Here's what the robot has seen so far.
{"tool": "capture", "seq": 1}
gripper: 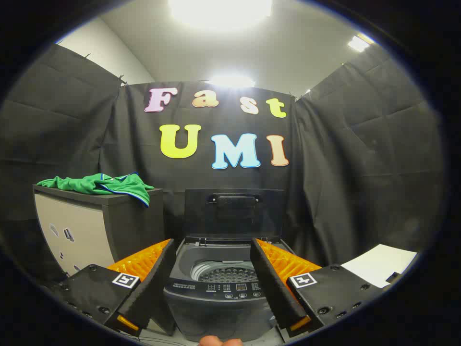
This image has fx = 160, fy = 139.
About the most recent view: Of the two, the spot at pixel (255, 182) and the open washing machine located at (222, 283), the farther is the spot at pixel (255, 182).
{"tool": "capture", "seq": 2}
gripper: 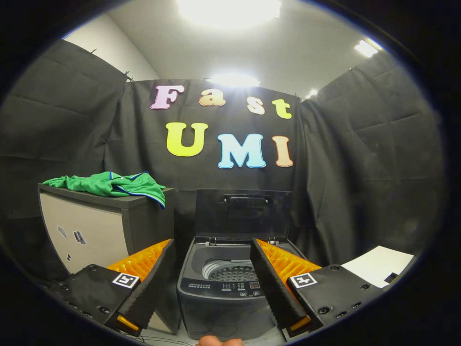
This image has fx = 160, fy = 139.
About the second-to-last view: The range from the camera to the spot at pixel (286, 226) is 115 centimetres.
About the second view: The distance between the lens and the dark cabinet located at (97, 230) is 21 centimetres.
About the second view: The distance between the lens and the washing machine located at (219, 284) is 28 centimetres.
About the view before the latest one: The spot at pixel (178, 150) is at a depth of 109 centimetres.
